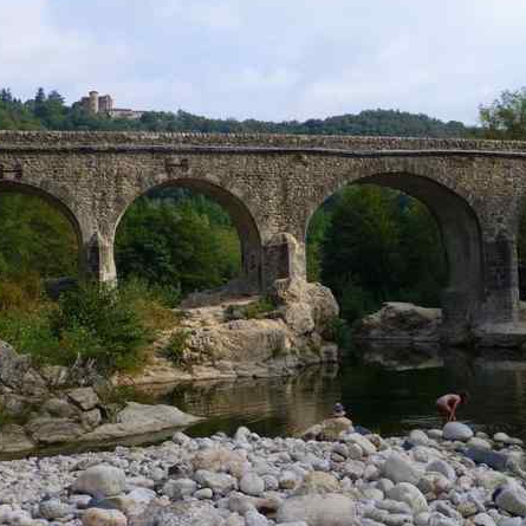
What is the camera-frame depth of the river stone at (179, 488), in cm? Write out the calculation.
Opposite edges: (162, 491), (197, 485)
Physical span parallel to the image plane ~ 34.4 cm
Span in pixels = sqrt((197 - 162)**2 + (491 - 485)**2) = 36 px
Focal length ~ 900 px
Distance from the camera = focal length * physical span / span in pixels = 900 * 34.4 / 36 = 860.0 cm
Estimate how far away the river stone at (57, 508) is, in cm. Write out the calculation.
Opposite edges: (37, 512), (72, 507)
Physical span parallel to the image plane ~ 31.4 cm
Span in pixels = sqrt((72 - 37)**2 + (512 - 507)**2) = 35 px
Distance from the camera = focal length * physical span / span in pixels = 900 * 31.4 / 35 = 807.4 cm
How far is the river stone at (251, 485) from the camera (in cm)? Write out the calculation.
Opposite edges: (238, 484), (264, 484)
Physical span parallel to the image plane ~ 25.8 cm
Span in pixels = 264 - 238 = 26 px
Distance from the camera = focal length * physical span / span in pixels = 900 * 25.8 / 26 = 893.1 cm
